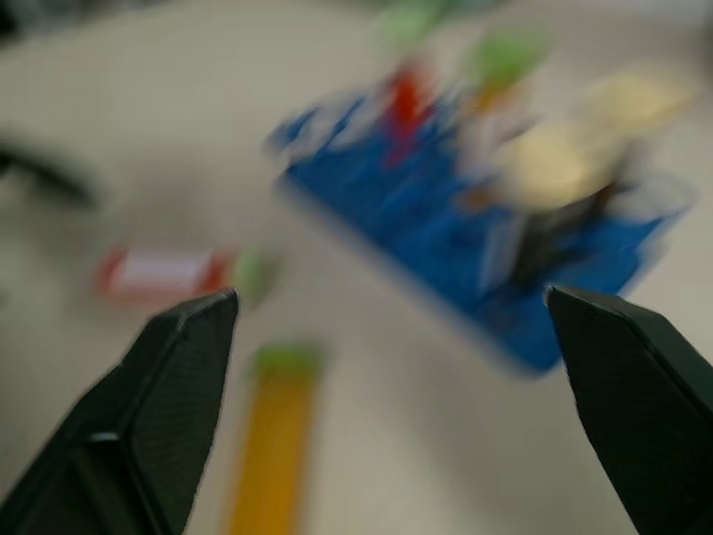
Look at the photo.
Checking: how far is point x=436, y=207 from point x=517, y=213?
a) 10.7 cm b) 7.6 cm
b
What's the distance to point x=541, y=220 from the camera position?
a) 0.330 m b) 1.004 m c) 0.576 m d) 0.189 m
d
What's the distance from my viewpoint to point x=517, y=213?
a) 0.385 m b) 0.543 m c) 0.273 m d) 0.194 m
d
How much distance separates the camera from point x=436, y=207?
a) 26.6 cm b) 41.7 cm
a
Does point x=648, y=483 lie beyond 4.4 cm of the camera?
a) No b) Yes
b
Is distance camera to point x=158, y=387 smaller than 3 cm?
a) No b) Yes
a
